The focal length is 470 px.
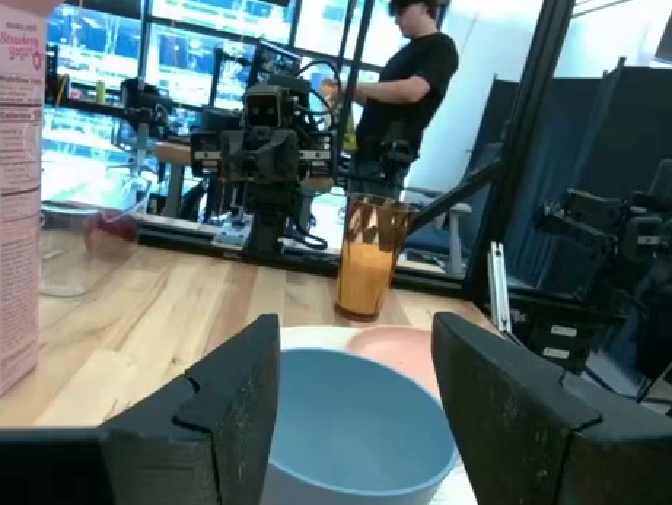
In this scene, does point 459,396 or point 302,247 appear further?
point 302,247

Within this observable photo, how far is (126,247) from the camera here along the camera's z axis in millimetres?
689

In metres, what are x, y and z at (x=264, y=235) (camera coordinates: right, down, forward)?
(-0.119, -0.027, 0.777)

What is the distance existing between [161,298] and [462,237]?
587 millimetres

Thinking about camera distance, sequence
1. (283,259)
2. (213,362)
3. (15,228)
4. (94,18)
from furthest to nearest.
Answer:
(94,18) → (283,259) → (15,228) → (213,362)

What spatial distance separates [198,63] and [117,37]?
63.9cm

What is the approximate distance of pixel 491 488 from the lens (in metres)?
0.081

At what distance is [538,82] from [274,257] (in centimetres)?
50.8

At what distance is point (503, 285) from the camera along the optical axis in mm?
801

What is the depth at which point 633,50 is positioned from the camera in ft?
11.216

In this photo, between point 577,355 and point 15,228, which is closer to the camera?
point 15,228

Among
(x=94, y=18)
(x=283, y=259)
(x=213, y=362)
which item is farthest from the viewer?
(x=94, y=18)

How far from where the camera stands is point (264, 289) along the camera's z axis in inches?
27.04

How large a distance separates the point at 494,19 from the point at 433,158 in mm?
1085

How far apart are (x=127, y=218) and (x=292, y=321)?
0.980 feet

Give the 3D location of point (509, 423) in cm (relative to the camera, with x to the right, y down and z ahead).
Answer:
(2.7, 2.7, 7.4)

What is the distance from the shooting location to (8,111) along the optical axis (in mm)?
280

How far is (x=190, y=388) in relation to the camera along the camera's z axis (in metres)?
0.068

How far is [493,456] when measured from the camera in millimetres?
80

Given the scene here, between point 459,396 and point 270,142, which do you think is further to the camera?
point 270,142

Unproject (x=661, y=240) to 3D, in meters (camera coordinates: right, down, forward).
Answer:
(0.495, -0.019, 0.739)

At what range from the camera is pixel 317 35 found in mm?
3807

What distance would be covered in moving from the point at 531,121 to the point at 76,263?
71.8 centimetres
